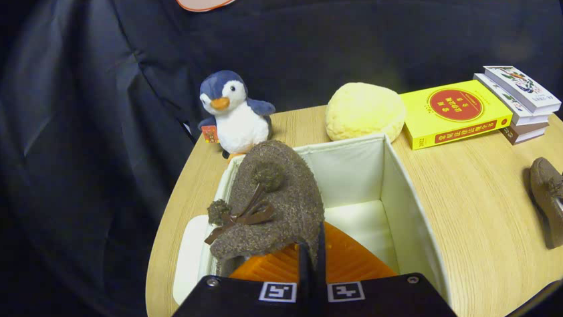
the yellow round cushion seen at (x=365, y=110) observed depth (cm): 35.5
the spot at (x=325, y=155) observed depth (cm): 24.8
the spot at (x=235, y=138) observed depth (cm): 45.7
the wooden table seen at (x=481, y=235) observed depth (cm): 21.3
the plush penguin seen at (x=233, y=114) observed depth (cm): 43.4
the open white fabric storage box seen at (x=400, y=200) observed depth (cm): 20.0
